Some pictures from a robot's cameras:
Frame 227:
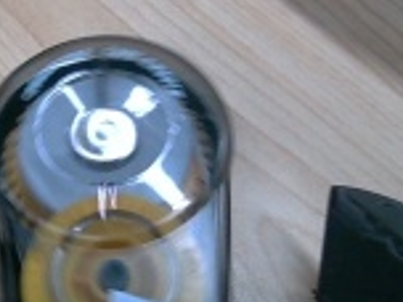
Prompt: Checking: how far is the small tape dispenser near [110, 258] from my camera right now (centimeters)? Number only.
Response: 8.8

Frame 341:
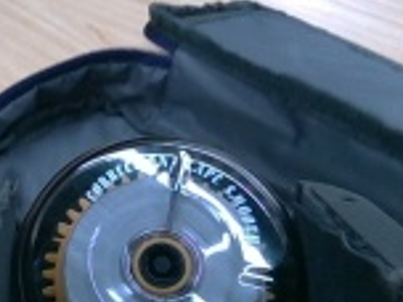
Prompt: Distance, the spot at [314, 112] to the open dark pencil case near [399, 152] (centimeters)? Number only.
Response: 3.6

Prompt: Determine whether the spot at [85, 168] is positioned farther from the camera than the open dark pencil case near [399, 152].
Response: no

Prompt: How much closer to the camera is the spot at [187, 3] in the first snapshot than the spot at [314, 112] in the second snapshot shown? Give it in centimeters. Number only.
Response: 9.3

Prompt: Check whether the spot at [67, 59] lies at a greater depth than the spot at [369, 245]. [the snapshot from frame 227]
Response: yes

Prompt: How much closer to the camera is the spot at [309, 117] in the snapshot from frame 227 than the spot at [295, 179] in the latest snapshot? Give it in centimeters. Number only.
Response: 11.9

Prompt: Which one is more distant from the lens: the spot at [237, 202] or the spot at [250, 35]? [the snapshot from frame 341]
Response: spot at [250, 35]

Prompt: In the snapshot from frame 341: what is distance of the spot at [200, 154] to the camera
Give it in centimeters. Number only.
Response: 9.6

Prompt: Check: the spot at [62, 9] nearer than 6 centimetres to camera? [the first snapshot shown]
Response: no

